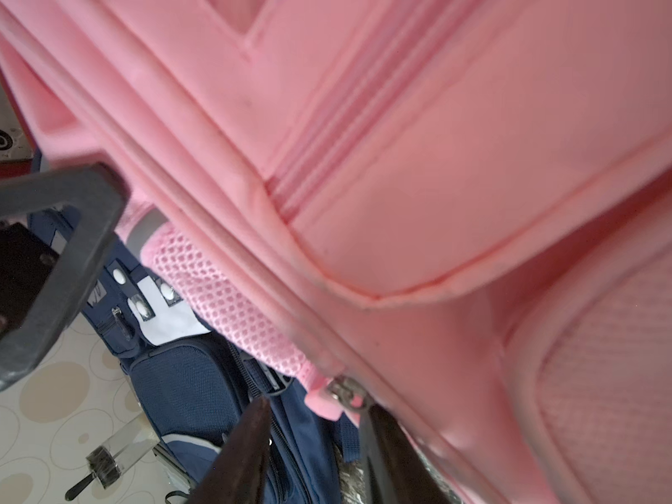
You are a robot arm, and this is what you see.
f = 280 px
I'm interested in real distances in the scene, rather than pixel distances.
The point at (146, 114) and the point at (196, 451) are 363 mm apart.
Looking through the camera, the point at (187, 408) is about 282 mm away.
Given the point at (146, 114) and the point at (212, 334), the farther one from the lens is the point at (212, 334).
Relative to the camera, the point at (196, 451) sits at a depth of 309 mm.
Relative to the camera, the point at (94, 105) sits at a depth of 65 mm.
Measured in 3D, the distance from the point at (212, 334) to the point at (187, 408) is 119 mm.
From the look of it, the point at (219, 475) is 61 mm from the camera.
In this image, the depth of the point at (14, 193) is roughly 77 mm.
